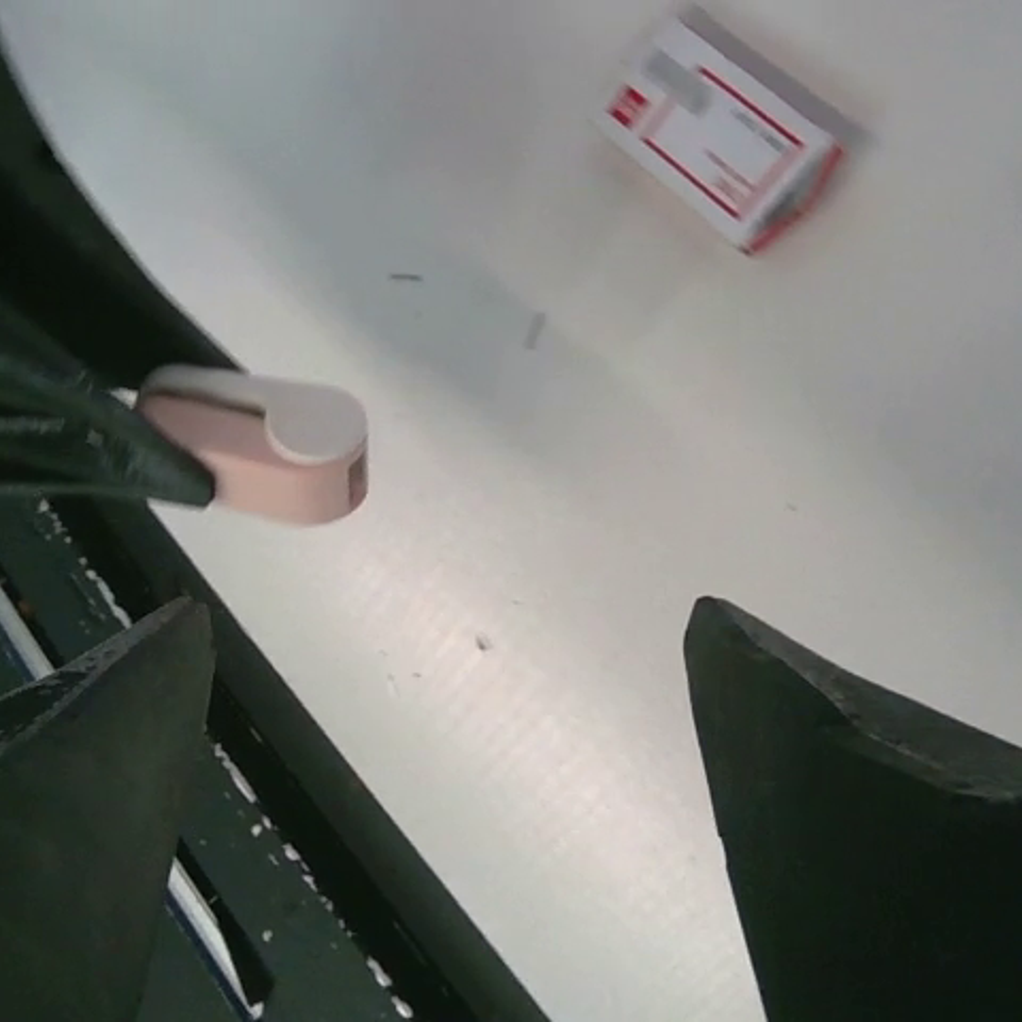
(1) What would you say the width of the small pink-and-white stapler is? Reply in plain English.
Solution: Approximately 3.5 centimeters.
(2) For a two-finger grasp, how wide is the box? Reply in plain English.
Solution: 4.9 centimeters, roughly.
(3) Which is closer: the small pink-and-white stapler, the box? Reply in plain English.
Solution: The small pink-and-white stapler is nearer.
